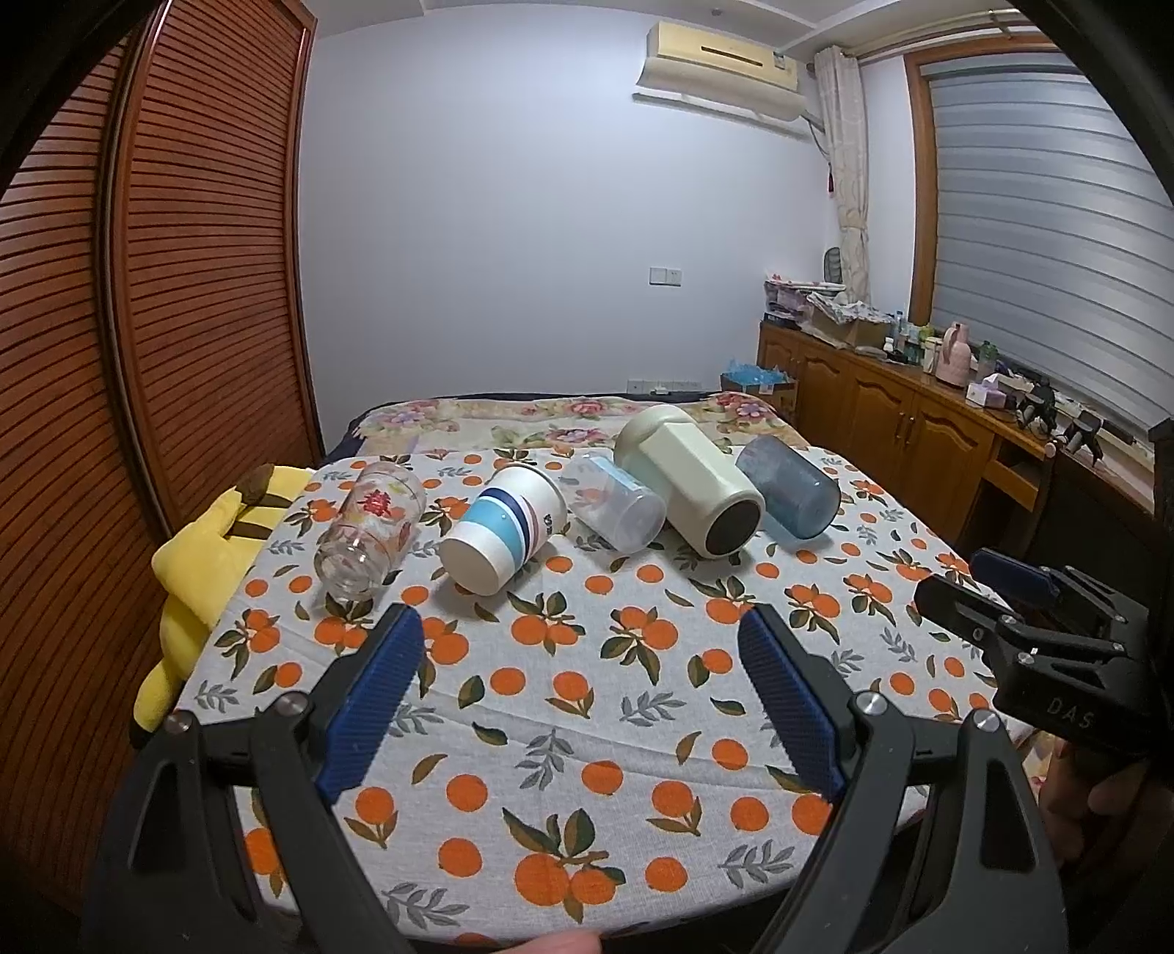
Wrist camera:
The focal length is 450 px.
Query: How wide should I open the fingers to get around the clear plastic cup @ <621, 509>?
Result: about 5.2 cm
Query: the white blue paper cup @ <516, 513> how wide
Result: about 5.5 cm
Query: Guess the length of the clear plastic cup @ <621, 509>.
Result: about 9.8 cm
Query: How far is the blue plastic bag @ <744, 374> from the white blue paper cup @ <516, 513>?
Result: about 205.8 cm
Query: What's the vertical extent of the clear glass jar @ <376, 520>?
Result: about 6.1 cm
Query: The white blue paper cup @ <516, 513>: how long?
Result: about 10.1 cm
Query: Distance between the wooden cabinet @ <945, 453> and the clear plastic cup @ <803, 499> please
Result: about 131.7 cm
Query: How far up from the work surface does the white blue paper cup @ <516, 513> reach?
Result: about 6.3 cm
